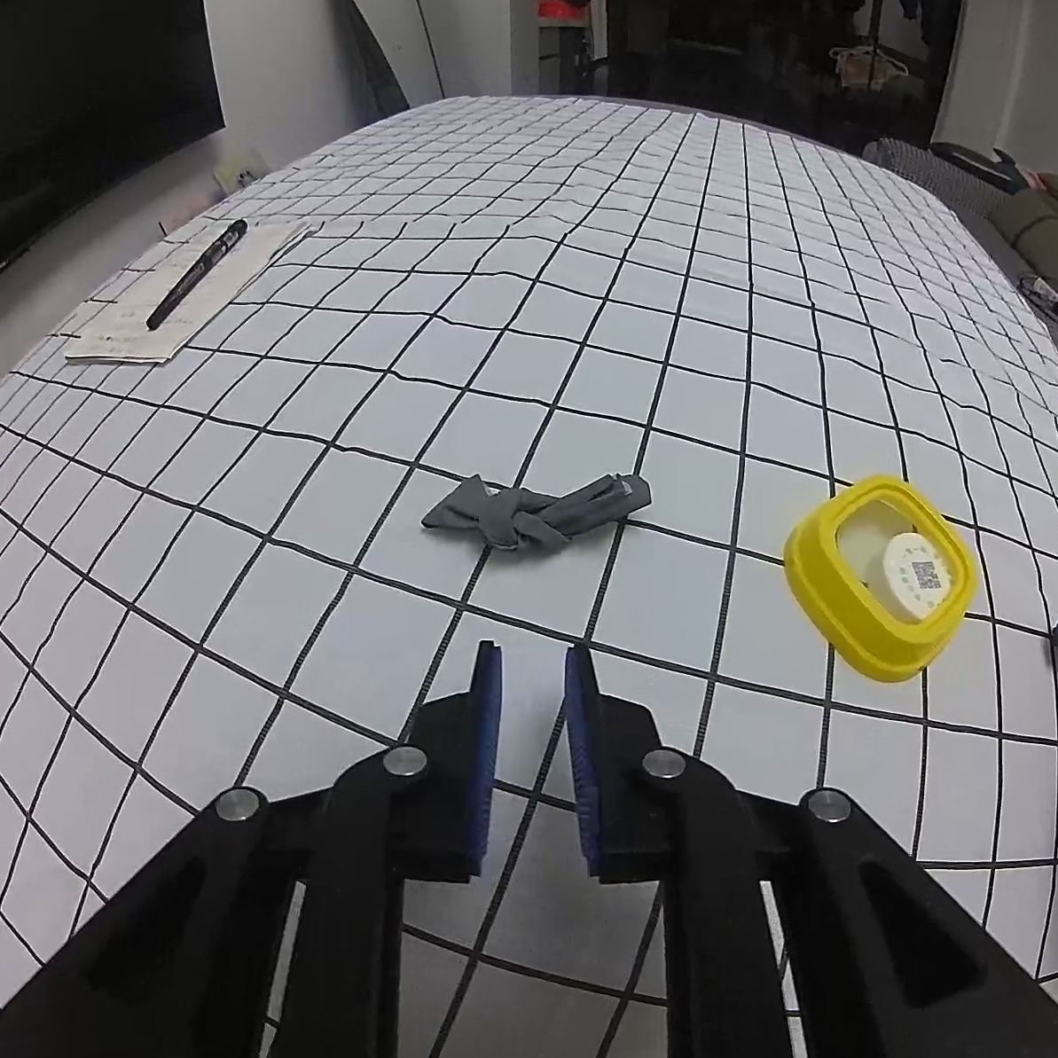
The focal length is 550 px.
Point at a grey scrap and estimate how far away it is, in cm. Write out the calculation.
Position in the image: (514, 517)
Endpoints: (428, 513), (631, 512)
Size in pixels = √((631 − 428)² + (513 − 512)²) = 203 px
True size ≈ 6.7 cm
Depth = focal length × true size ÷ size in pixels = 550 × 6.7 ÷ 203 = 18.2 cm
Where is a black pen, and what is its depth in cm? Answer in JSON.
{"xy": [233, 233], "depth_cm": 33.5}
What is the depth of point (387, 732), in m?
0.140
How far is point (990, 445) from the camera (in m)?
0.212
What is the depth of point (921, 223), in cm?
43.3
